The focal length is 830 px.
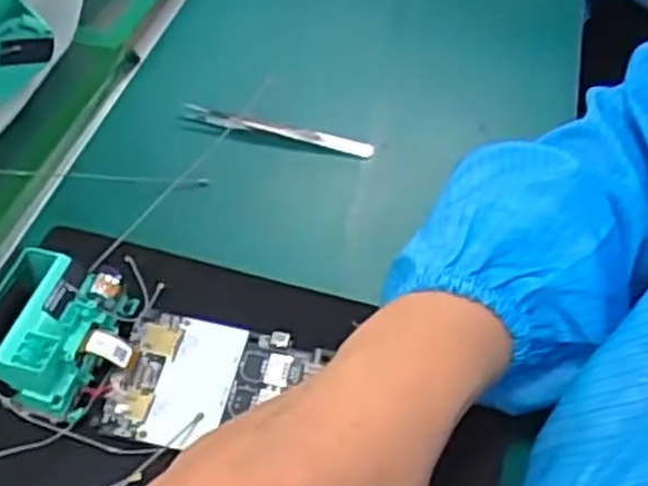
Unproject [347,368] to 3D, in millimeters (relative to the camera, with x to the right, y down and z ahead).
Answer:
(8, 45, 295)

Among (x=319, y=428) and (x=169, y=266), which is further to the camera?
(x=169, y=266)

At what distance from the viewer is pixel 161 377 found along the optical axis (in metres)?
0.37

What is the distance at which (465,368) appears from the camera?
0.30 meters

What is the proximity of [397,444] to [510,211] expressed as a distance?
4.38 inches

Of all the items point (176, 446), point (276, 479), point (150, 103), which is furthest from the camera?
point (150, 103)

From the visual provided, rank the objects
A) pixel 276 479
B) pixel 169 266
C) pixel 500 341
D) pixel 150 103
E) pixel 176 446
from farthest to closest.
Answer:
pixel 150 103 > pixel 169 266 > pixel 176 446 > pixel 500 341 > pixel 276 479

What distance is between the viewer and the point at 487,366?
30.6 cm

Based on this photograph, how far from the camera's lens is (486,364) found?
306 millimetres

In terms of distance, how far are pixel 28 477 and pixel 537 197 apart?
0.23 metres

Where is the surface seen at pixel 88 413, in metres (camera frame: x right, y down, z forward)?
(-0.103, 0.074, 0.358)

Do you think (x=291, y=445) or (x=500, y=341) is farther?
(x=500, y=341)

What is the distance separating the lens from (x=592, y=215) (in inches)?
13.33

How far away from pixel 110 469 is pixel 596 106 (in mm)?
267

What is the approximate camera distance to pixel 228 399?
36.6 cm

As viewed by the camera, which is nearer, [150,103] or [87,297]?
[87,297]

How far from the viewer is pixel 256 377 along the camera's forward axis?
0.38 m

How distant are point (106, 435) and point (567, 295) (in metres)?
0.20

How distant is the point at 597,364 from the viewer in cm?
30.4

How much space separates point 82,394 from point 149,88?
1.399ft

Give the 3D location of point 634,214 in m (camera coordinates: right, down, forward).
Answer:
(0.130, -0.012, 0.351)

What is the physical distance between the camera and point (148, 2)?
61.8 centimetres

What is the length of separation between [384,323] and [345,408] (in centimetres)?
4.5
